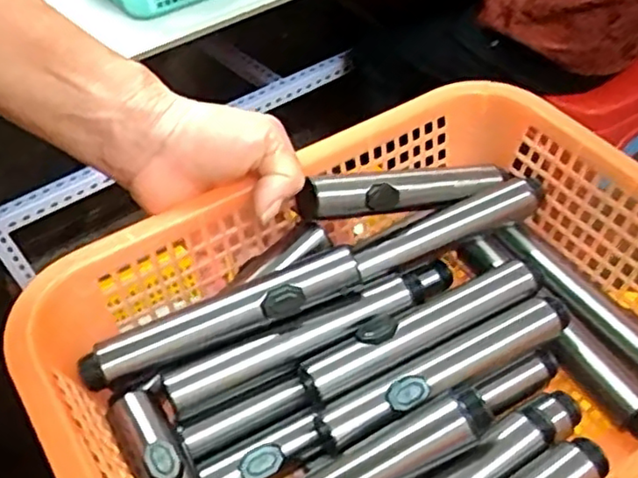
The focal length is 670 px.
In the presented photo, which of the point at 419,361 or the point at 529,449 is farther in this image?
the point at 419,361

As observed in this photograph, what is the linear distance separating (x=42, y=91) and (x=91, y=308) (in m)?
0.114

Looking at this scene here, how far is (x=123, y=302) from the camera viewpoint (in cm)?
35.7

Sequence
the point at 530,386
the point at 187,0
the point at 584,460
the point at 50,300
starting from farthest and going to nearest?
1. the point at 187,0
2. the point at 530,386
3. the point at 50,300
4. the point at 584,460

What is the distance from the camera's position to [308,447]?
0.339 m

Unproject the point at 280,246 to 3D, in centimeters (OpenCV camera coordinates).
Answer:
(-2.2, 0.4, 39.2)

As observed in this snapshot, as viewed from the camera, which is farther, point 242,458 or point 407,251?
point 407,251

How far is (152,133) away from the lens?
349mm

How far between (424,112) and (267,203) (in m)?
0.127

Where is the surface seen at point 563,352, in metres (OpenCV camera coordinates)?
(0.138, 0.064, 0.379)

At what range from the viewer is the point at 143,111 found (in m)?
0.350

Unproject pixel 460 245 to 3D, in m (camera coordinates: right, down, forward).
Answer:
(0.087, 0.004, 0.410)

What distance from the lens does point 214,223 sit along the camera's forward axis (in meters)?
0.371

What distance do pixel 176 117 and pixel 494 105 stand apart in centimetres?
20.2

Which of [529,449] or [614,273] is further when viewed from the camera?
[614,273]

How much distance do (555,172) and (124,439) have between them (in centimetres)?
29.3

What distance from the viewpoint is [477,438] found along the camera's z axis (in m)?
0.292

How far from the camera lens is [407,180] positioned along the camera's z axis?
399 mm

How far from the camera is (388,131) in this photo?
0.409 m

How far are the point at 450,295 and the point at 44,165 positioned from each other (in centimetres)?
160.4

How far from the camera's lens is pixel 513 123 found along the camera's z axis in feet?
1.410

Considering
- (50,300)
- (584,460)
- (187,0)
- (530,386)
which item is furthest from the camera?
(187,0)

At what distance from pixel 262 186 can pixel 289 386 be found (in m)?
0.108
